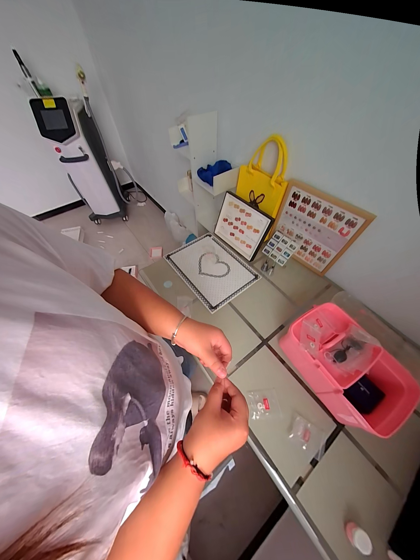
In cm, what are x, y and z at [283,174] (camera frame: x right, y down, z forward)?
(30.1, -43.4, 72.6)

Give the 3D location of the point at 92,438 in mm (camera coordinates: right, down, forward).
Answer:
(-104, 141, 158)

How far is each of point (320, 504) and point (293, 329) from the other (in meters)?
0.42

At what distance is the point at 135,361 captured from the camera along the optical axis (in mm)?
244

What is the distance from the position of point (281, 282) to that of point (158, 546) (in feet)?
2.58

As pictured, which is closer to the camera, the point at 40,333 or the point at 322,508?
the point at 40,333

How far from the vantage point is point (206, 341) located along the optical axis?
0.34 m

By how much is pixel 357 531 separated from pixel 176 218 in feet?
6.33

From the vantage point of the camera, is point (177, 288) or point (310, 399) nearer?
point (310, 399)

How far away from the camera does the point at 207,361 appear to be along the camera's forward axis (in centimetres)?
32.1

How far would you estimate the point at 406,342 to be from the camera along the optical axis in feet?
2.19

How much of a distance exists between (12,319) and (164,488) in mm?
280

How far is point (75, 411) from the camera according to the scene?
159 mm

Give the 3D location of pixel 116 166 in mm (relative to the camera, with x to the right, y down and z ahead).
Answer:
(-984, -1194, 1858)

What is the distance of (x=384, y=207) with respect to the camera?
0.71 m

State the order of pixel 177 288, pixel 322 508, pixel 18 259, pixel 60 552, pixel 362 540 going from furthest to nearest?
pixel 177 288 > pixel 322 508 > pixel 362 540 > pixel 18 259 > pixel 60 552

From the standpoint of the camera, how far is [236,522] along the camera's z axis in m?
0.86

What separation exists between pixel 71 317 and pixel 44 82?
2.40 m

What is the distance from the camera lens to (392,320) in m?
0.72

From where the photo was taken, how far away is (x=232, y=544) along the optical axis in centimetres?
81.7

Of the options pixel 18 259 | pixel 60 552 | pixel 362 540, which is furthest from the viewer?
pixel 362 540

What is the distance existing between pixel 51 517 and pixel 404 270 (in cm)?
101.0
